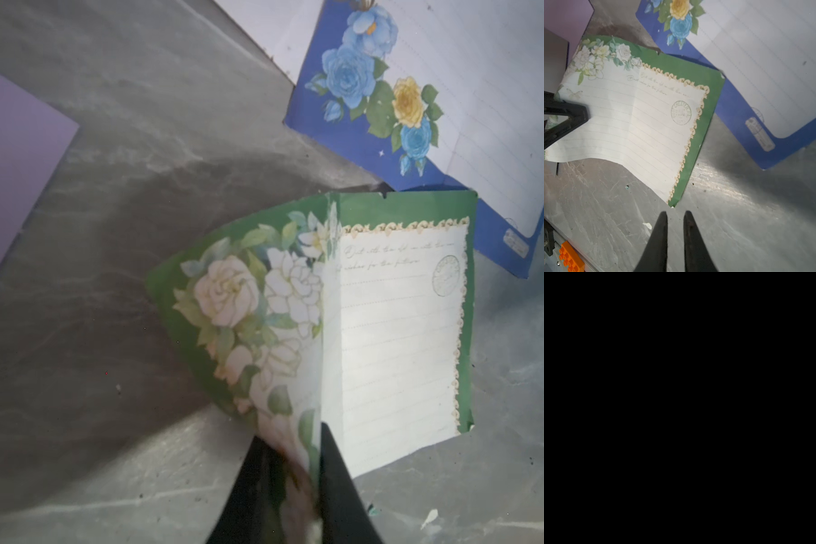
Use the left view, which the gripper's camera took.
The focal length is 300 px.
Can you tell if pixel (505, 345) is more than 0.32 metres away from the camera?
no
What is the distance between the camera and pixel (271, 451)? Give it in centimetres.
roughly 7.8 centimetres
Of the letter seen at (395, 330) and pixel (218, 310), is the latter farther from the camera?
no
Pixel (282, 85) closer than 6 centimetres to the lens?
no
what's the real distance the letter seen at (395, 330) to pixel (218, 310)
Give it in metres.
roughly 0.095 metres
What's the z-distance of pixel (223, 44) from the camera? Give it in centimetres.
roughly 10.1 centimetres
